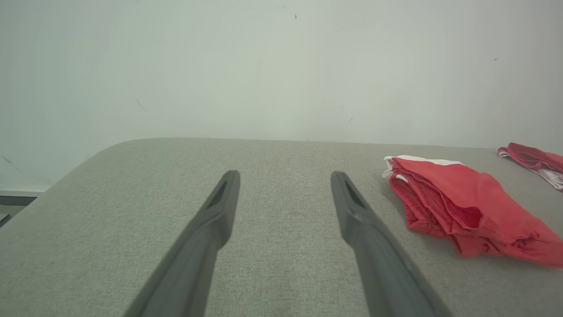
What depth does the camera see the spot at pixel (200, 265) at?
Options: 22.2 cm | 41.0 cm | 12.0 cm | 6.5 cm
6.5 cm
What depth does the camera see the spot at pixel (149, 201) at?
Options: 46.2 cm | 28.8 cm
28.8 cm
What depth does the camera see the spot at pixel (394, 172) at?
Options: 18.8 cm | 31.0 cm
31.0 cm
